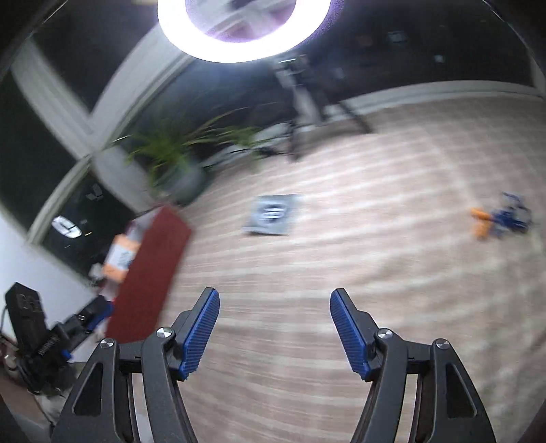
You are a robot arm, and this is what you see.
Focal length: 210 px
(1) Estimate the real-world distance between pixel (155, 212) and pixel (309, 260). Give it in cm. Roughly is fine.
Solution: 37
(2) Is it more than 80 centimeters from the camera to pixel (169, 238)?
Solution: no
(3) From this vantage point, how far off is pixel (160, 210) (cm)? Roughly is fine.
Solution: 38
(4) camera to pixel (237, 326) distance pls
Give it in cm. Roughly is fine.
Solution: 26
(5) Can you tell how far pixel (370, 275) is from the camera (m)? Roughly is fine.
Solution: 0.21
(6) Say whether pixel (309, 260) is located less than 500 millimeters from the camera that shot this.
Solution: yes
